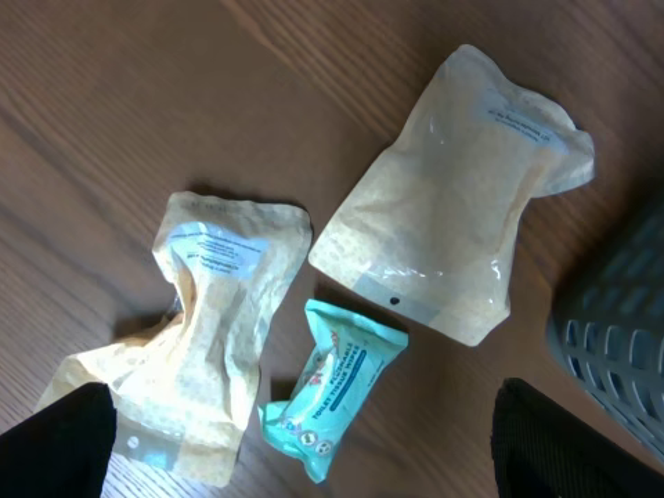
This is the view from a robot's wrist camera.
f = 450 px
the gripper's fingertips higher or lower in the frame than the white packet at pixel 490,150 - Lower
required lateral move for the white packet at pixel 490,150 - Right
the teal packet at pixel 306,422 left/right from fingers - 22mm right
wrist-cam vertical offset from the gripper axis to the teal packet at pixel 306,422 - 183mm down
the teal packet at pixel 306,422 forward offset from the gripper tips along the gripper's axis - 166mm
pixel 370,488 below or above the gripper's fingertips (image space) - Below
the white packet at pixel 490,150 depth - 326mm
